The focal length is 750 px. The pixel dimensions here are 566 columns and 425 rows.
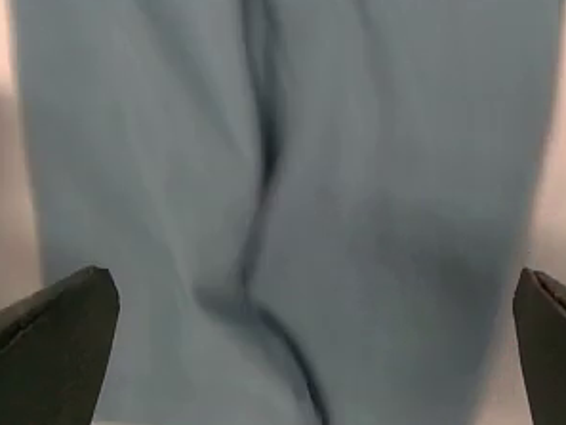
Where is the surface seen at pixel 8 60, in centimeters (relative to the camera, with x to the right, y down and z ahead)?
(-11.8, -6.6, 33.0)

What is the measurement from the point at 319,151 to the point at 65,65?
11.9cm

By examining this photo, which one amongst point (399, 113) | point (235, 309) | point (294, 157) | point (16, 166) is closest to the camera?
point (399, 113)

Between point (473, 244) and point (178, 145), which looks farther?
point (178, 145)

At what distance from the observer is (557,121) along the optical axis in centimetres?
23.2

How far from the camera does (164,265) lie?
323 mm

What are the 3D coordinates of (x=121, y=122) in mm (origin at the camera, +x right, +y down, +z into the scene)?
(-66, -37, 313)

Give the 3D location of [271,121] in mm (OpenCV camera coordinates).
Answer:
(-4, -34, 280)

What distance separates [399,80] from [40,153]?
170mm

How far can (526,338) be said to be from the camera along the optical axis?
0.140m

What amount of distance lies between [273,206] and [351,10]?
81 millimetres

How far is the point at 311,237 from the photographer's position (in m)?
0.286

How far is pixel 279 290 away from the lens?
0.300m

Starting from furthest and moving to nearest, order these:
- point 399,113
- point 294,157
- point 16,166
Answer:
point 16,166 > point 294,157 > point 399,113

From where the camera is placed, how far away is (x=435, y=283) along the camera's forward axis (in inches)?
10.54

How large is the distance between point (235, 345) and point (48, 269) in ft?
0.331

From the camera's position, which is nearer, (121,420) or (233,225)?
(233,225)

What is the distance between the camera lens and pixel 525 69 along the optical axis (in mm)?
232

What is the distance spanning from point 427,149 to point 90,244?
0.163 meters

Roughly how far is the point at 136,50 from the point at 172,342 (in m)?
0.126

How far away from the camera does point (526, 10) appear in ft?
0.744

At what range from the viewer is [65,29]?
312mm

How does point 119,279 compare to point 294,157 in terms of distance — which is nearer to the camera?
point 294,157
